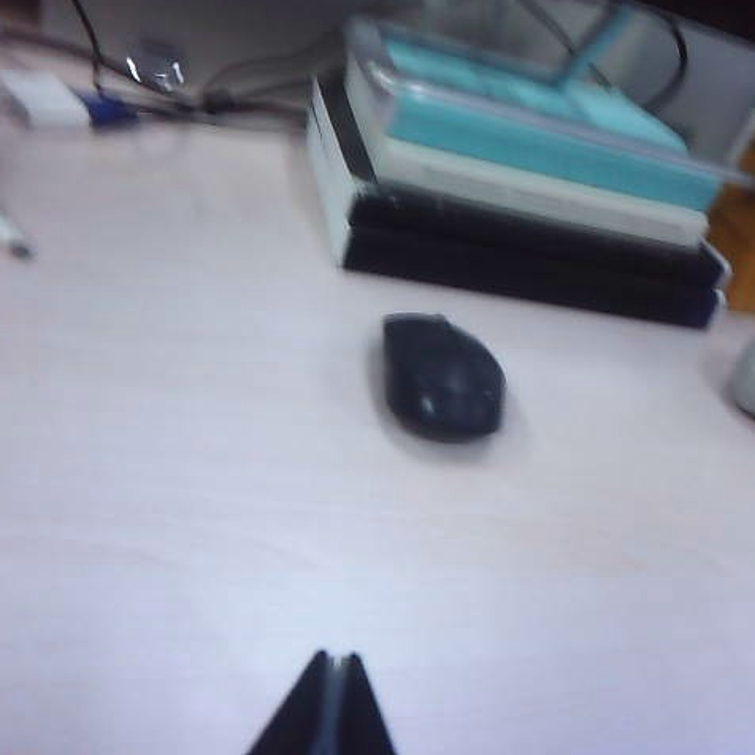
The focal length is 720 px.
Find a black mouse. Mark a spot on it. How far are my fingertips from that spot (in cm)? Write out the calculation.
Where the fingertips would meet: at (336, 664), depth: about 9.5 cm
Black mouse: at (441, 375), depth: about 33.9 cm
Forward = object depth - fingertip depth = 33.9 - 9.5 = 24.4 cm
Right of the fingertips: about 2.6 cm
Down from the fingertips: about -3.8 cm
Distance = sqrt(forward^2 + right^2 + down^2) = sqrt(24.4^2 + 2.6^2 + (-3.8)^2) = 24.8 cm
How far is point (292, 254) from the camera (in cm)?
45.0
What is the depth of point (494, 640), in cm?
26.9
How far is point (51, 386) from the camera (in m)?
0.301
